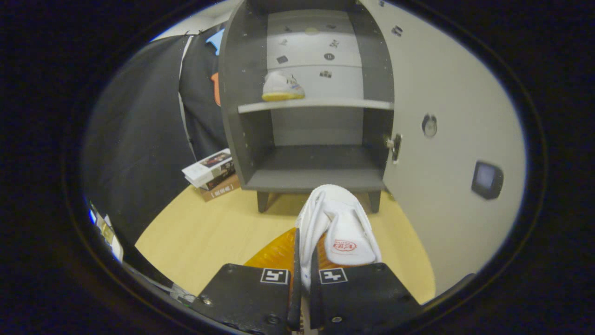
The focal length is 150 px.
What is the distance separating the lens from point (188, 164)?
32.14 inches

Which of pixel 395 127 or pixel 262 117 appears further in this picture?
pixel 262 117

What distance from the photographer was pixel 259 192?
433 millimetres

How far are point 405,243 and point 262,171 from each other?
45.9cm

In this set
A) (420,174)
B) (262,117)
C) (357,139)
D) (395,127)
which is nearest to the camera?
(420,174)

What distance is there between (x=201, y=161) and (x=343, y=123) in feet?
2.035

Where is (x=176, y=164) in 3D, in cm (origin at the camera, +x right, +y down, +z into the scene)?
(-82.0, -3.9, 72.3)

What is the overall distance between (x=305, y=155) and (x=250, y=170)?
194mm

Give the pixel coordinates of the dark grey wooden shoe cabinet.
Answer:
(307, 107)

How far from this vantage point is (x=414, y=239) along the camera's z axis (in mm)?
272

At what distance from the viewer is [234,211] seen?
1.452 ft

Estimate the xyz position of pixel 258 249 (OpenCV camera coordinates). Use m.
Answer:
(-0.107, 0.223, 0.306)

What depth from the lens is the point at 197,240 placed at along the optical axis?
301 mm

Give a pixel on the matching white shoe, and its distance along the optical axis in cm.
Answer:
[282, 87], 25.8 cm

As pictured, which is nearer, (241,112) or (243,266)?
(243,266)

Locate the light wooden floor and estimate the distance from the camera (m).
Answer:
(209,232), 0.340 m

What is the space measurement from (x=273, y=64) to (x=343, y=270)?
63.5 cm

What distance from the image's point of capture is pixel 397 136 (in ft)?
0.829

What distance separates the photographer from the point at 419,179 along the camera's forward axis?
19.1 centimetres

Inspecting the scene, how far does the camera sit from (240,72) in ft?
0.878
